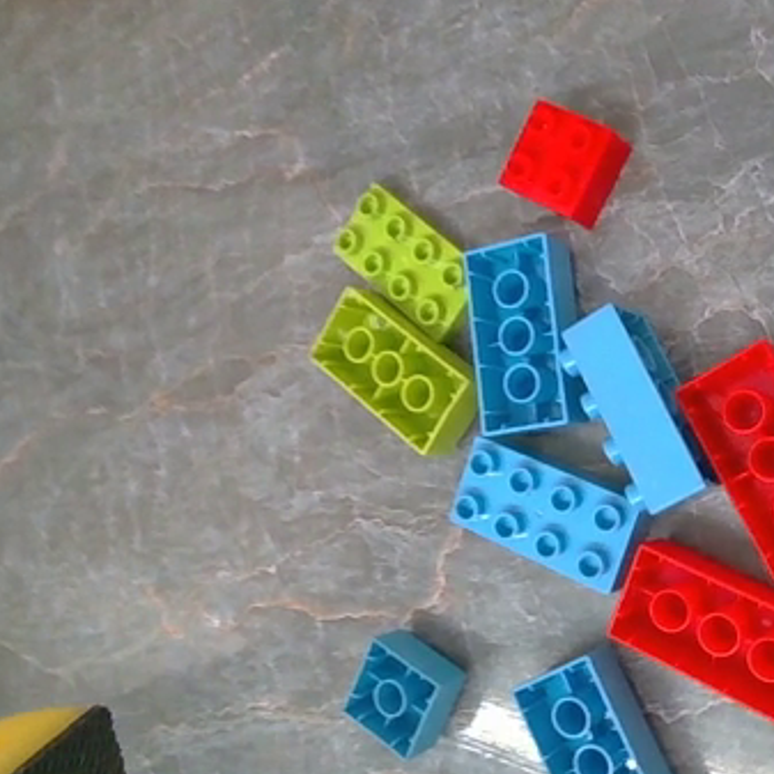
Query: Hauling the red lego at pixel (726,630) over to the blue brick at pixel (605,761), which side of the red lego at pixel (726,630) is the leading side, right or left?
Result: left
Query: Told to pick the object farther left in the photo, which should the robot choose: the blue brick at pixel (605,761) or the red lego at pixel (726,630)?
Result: the blue brick
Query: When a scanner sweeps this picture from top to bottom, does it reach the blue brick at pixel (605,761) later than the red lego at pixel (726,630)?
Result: yes
